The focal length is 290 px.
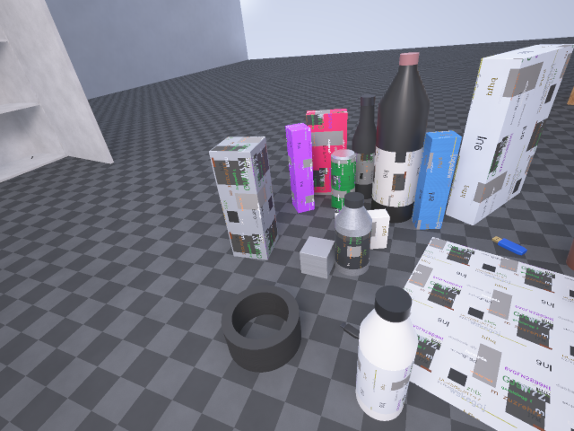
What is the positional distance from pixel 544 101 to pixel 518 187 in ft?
0.617

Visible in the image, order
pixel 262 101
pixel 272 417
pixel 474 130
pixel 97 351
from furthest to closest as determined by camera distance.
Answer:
pixel 262 101
pixel 474 130
pixel 97 351
pixel 272 417

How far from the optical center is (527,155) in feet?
1.994

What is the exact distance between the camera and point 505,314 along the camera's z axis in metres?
0.412

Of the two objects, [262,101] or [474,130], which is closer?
[474,130]

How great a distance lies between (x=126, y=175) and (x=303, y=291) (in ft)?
2.620

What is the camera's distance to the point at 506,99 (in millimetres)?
465

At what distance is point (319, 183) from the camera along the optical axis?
0.735 m

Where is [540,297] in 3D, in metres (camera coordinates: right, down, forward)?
(0.370, 0.120, 0.430)

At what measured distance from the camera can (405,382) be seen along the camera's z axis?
28.5cm

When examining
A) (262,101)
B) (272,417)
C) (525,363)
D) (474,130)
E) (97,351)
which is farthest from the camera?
(262,101)

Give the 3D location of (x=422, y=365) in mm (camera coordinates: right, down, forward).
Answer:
(167, 184, 362)

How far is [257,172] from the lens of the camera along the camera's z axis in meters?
0.478

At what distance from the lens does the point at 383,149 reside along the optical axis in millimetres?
555

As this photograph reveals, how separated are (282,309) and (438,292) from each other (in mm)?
242

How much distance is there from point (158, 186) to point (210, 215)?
0.279 meters

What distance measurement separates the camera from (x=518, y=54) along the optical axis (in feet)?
1.548

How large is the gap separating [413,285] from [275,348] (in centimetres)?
25.0

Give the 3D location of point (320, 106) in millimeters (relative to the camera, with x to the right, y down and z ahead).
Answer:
(181, -586, 1585)

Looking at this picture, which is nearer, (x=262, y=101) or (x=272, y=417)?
(x=272, y=417)

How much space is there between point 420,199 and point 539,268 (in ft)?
0.694

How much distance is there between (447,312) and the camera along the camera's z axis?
0.424 meters
